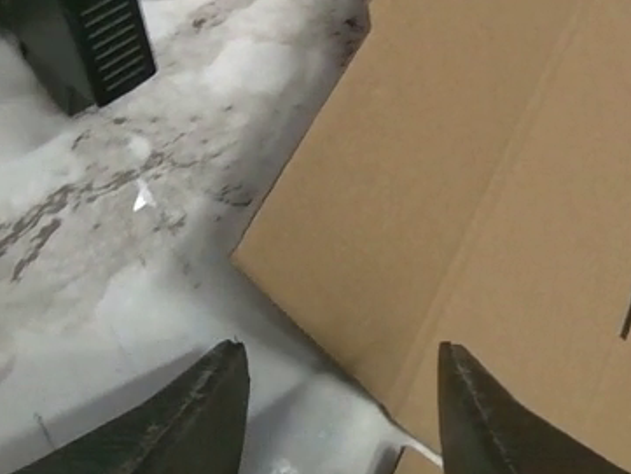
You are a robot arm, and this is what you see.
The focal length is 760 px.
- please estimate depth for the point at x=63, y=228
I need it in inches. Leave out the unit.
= 5.5
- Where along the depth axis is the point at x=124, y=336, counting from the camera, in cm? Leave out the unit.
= 14.4
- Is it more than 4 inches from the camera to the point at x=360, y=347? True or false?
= true
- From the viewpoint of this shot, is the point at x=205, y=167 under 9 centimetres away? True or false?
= false
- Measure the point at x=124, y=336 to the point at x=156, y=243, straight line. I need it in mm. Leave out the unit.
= 19
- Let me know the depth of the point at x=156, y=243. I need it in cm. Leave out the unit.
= 15.0
